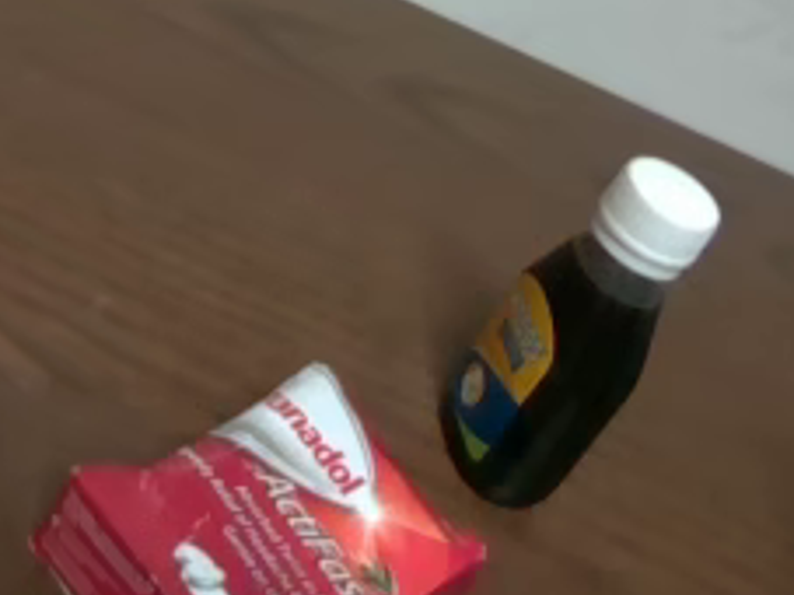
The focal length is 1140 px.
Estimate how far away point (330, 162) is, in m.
0.462
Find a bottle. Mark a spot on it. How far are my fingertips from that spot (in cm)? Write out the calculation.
Where the fingertips would meet: at (361, 542), depth ≈ 9.5 cm
Bottle: at (547, 376), depth ≈ 32.4 cm
Forward = object depth - fingertip depth = 32.4 - 9.5 = 22.9 cm
Right of the fingertips ≈ 5.1 cm
Down from the fingertips ≈ 3.4 cm
Total distance = √(forward² + right² + down²) = √(22.9² + 5.1² + 3.4²) = 23.7 cm
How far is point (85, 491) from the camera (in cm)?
25.5
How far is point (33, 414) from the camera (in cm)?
30.4
